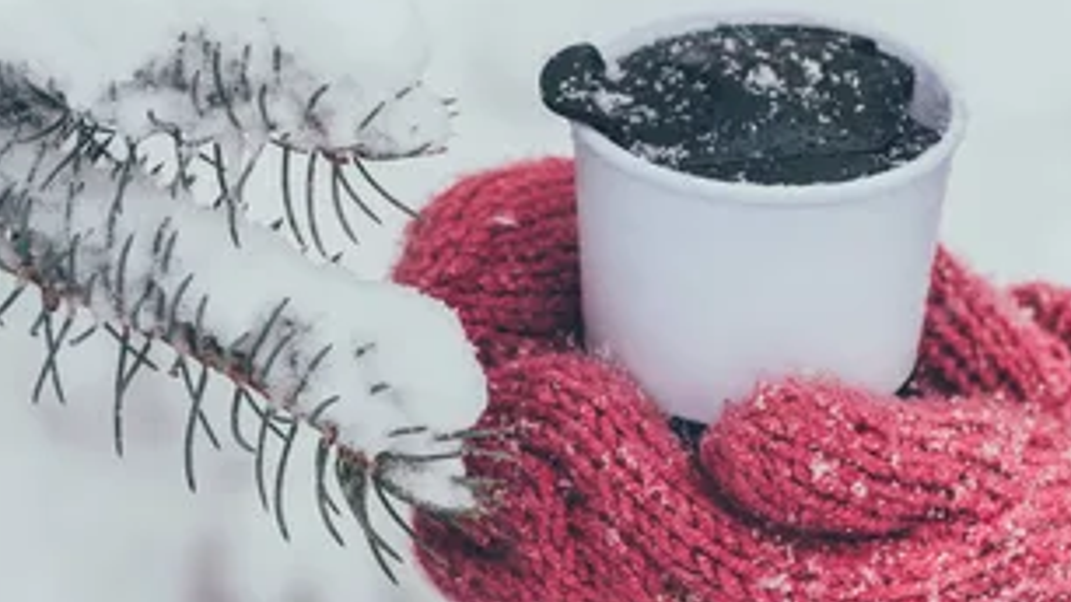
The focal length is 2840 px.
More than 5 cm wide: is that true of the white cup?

yep

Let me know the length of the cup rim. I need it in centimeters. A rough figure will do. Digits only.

9

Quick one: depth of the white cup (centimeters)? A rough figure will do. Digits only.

65

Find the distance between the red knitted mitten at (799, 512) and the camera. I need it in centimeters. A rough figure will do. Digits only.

65

